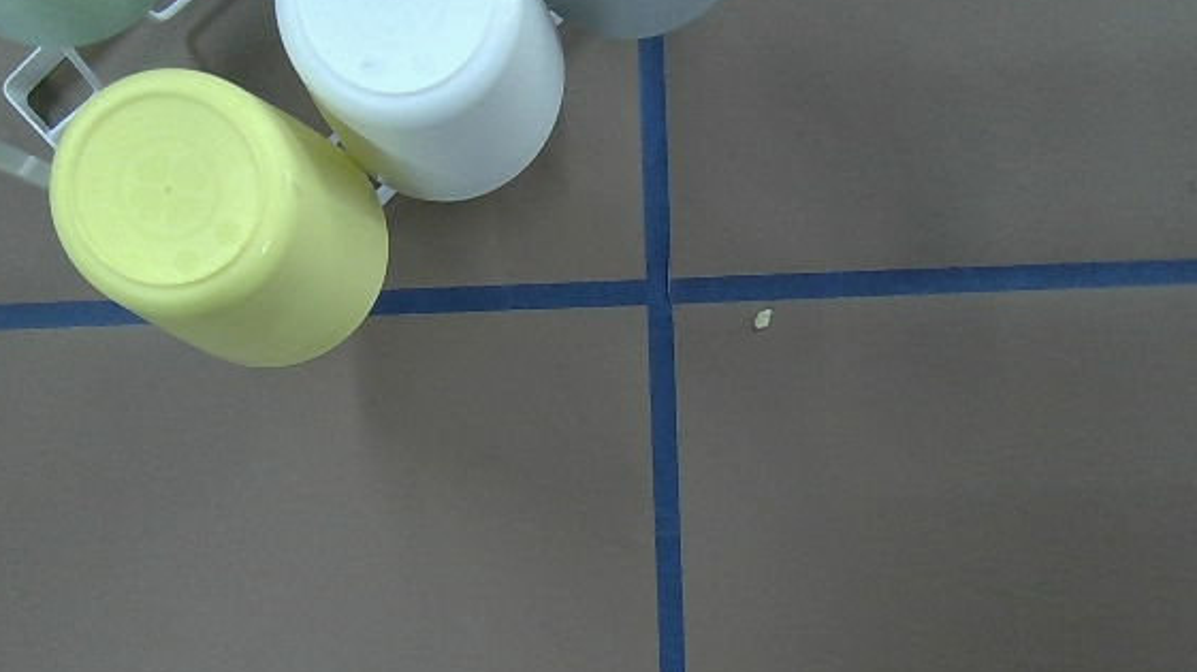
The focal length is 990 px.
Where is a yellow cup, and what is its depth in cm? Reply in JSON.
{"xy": [203, 210], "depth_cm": 22.6}
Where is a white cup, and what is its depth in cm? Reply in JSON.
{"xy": [412, 18], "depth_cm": 22.7}
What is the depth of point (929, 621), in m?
0.381
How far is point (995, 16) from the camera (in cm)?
37.6
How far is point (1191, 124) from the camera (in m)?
0.375
